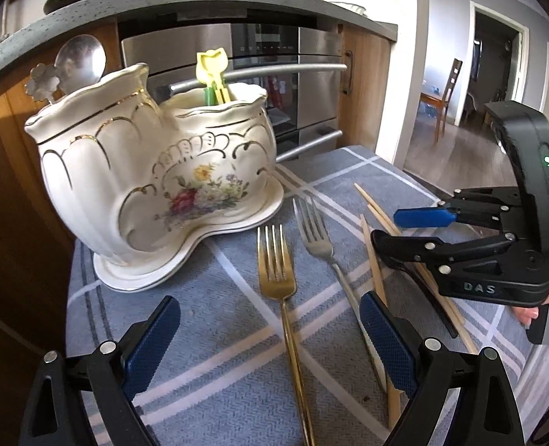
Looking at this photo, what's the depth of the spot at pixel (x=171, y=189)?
About 132 millimeters
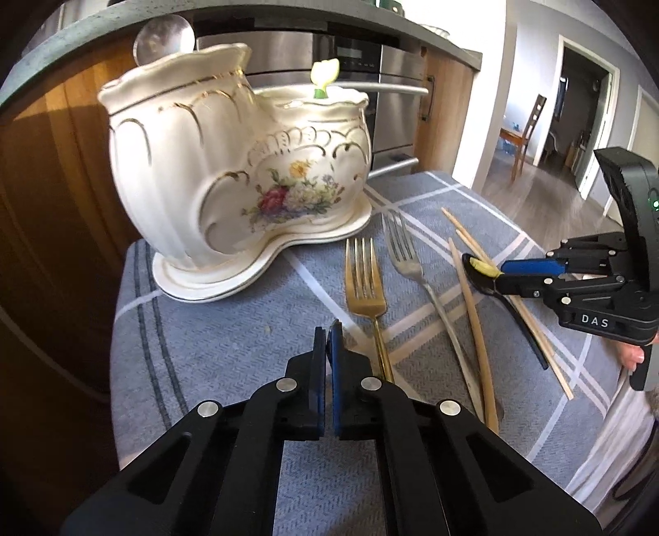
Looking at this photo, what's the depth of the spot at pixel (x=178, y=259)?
About 131 millimeters
